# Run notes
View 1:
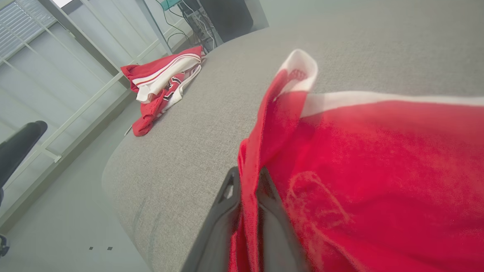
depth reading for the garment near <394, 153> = 12.6 centimetres
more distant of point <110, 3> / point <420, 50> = Point <110, 3>
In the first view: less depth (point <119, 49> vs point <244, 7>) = Point <244, 7>
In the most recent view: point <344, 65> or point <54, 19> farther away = Point <54, 19>
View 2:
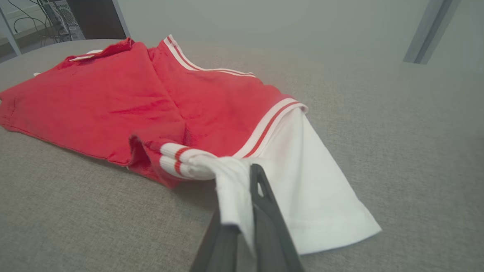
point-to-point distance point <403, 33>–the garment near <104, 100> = 70.2 centimetres
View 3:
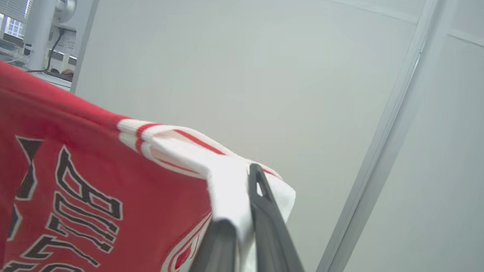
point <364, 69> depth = 40.6 centimetres
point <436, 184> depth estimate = 38.4 centimetres
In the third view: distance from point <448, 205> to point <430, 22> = 35.9 centimetres
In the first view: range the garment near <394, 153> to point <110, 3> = 280.2 centimetres
